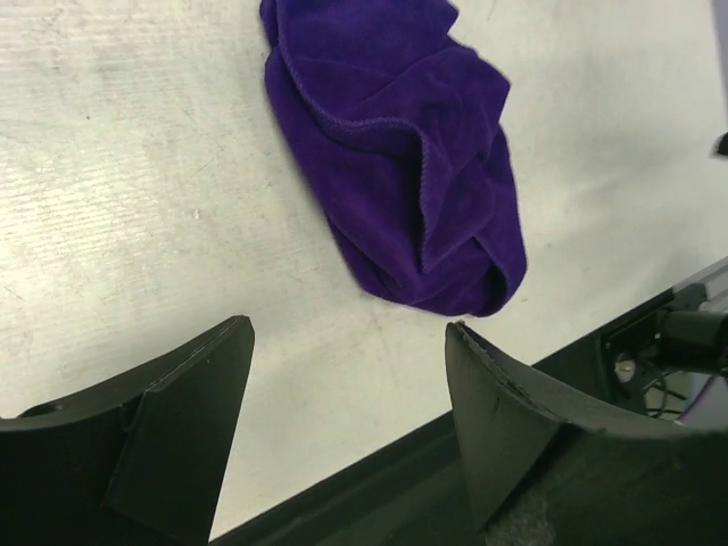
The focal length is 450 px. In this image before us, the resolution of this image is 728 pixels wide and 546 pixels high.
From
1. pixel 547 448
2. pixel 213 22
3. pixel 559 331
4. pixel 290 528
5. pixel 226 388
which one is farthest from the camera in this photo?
pixel 559 331

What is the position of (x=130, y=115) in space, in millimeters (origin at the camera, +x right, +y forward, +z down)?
(-124, 237, -87)

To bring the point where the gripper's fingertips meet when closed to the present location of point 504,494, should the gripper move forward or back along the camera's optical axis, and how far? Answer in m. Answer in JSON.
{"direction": "back", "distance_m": 0.063}

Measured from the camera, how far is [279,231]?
0.277 metres

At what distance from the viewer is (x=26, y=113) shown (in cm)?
21.5

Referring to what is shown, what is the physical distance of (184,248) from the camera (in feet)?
0.820

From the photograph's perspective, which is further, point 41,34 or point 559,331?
point 559,331

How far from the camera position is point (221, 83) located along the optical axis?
26.0cm

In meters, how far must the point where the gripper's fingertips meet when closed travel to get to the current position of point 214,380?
0.049

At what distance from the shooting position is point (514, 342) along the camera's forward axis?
37.4 centimetres

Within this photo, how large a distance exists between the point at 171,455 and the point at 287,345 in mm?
189

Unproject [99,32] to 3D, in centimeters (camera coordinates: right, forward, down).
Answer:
(-13.7, 23.0, -12.8)

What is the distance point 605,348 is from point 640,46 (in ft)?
1.054

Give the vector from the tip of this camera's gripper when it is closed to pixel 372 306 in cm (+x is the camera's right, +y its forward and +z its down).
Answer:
(1.2, 15.9, 0.2)

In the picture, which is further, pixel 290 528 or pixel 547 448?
pixel 290 528

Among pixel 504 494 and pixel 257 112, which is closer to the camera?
pixel 504 494

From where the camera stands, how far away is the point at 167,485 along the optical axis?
8.8 centimetres

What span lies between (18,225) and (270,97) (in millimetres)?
148

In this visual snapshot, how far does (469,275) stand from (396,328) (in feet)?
0.206

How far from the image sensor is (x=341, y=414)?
297 millimetres

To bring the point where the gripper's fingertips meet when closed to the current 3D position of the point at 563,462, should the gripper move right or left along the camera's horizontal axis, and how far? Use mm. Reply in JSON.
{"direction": "right", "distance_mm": 33}

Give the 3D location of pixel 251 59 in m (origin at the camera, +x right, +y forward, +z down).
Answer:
(-0.066, 0.269, -0.132)

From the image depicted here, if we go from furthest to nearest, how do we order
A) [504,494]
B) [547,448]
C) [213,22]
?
1. [213,22]
2. [504,494]
3. [547,448]

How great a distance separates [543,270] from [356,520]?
25.3cm

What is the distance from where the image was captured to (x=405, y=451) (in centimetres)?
32.1

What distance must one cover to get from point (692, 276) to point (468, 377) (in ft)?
1.759

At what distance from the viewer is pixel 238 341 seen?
136 mm
